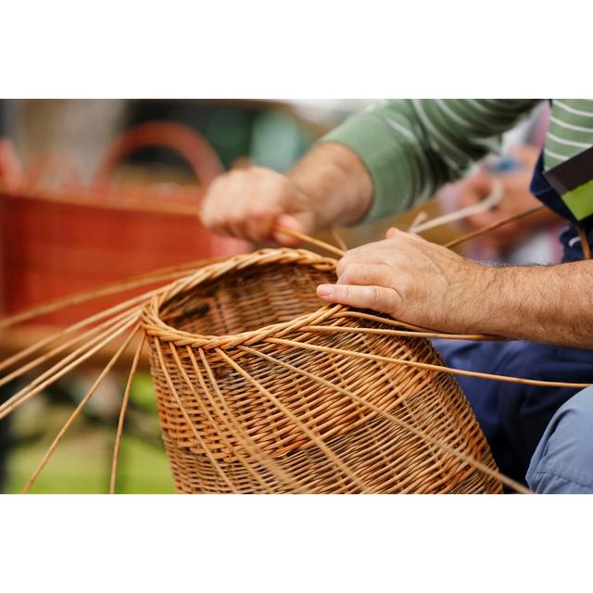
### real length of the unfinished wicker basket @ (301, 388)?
0.36 meters

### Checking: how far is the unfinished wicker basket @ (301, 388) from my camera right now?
1.05 meters

